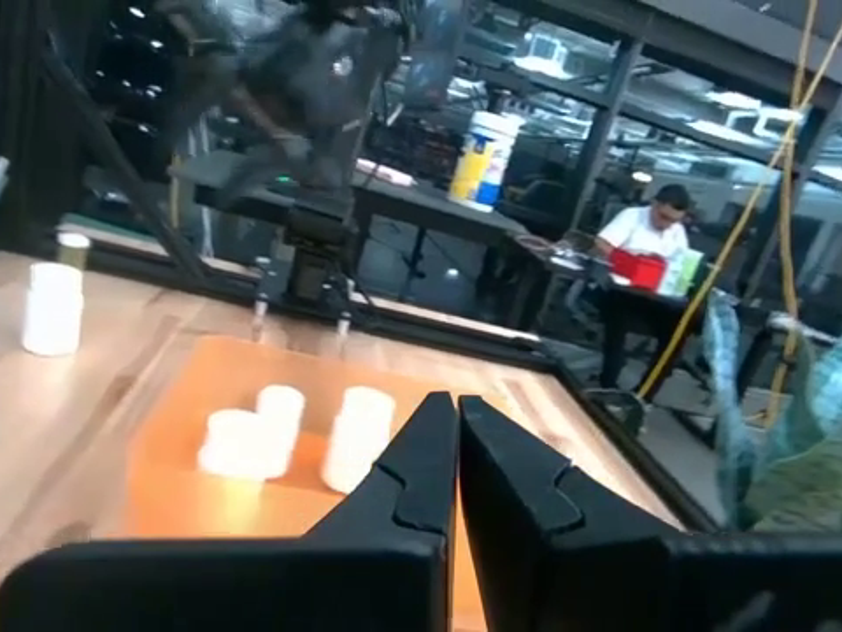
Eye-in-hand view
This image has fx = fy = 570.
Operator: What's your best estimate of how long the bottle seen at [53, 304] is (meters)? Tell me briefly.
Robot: The overall length of the bottle seen at [53, 304] works out to 0.078 meters.
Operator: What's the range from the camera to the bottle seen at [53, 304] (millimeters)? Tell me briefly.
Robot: Along the camera's viewing axis, the bottle seen at [53, 304] is 469 millimeters out.
